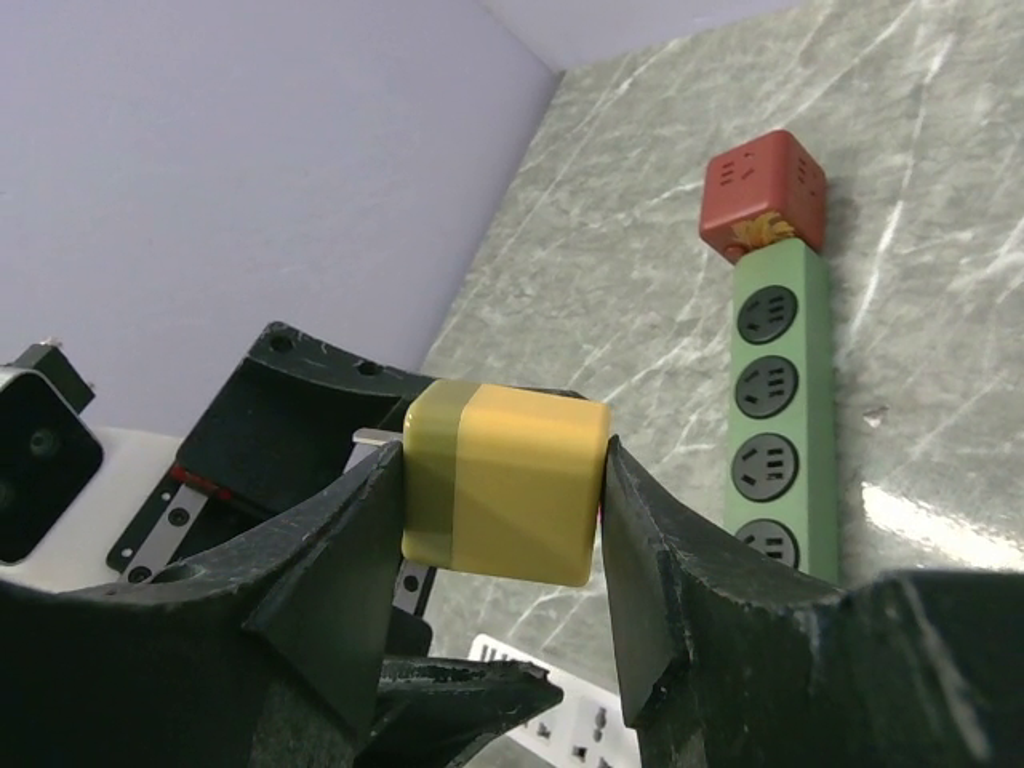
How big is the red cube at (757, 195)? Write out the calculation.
True span ≈ 7.3 cm
Opposite edges: (702, 203), (826, 187)
Span in the image = √((826 - 702)² + (203 - 187)²) = 125 px
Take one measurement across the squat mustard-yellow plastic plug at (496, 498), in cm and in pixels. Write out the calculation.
True span ≈ 4.3 cm
Opposite edges: (486, 573), (512, 389)
Span in the image = √((512 - 486)² + (573 - 389)²) = 186 px
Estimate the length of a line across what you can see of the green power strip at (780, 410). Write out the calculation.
True span ≈ 5.1 cm
Opposite edges: (730, 410), (832, 410)
Span in the image = 832 - 730 = 102 px
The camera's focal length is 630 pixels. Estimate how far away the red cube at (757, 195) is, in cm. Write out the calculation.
Distance from the camera = focal length × true span / span in the image = 630 × 7.3 / 125 = 36.8 cm
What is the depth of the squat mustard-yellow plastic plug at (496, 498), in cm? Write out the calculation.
Distance from the camera = focal length × true span / span in the image = 630 × 4.3 / 186 = 14.6 cm
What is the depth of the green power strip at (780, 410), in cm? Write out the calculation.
Distance from the camera = focal length × true span / span in the image = 630 × 5.1 / 102 = 31.5 cm
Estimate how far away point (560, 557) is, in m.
0.141
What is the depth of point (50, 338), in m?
0.588
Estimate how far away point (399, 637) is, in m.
0.201
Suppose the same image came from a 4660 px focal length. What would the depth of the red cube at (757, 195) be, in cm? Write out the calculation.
Distance from the camera = focal length × true span / span in the image = 4660 × 7.3 / 125 = 272.1 cm
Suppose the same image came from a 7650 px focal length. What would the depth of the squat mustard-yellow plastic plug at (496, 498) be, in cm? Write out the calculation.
Distance from the camera = focal length × true span / span in the image = 7650 × 4.3 / 186 = 176.9 cm
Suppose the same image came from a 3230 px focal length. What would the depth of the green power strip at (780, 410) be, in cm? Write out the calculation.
Distance from the camera = focal length × true span / span in the image = 3230 × 5.1 / 102 = 161.5 cm
